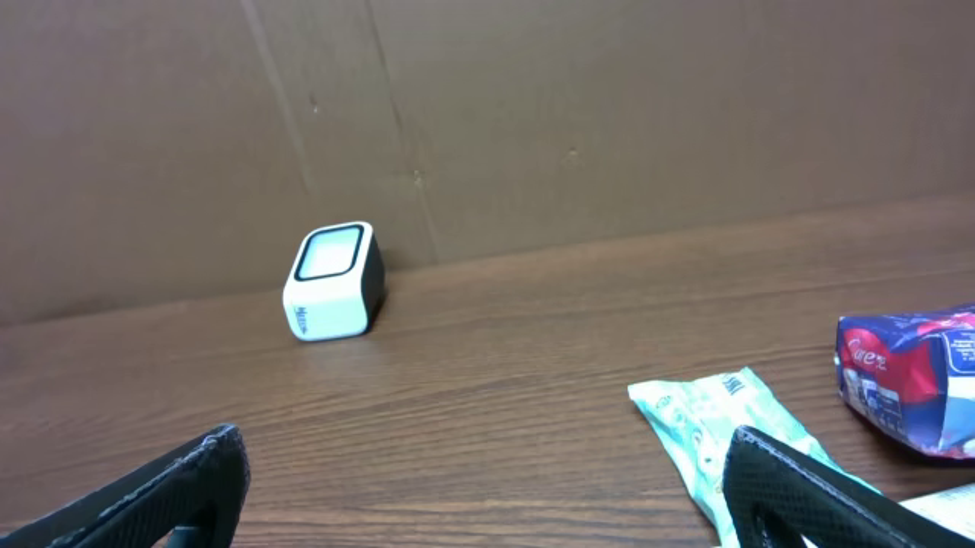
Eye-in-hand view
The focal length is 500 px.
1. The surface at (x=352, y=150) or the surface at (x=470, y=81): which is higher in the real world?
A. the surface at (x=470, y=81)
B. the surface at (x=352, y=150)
A.
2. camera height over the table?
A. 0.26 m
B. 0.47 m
A.
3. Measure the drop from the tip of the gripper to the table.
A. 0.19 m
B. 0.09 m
A.
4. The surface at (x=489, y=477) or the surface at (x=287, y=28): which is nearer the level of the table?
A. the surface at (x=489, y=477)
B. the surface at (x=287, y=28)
A.
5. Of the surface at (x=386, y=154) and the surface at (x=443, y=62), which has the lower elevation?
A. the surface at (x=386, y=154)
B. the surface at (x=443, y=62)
A.
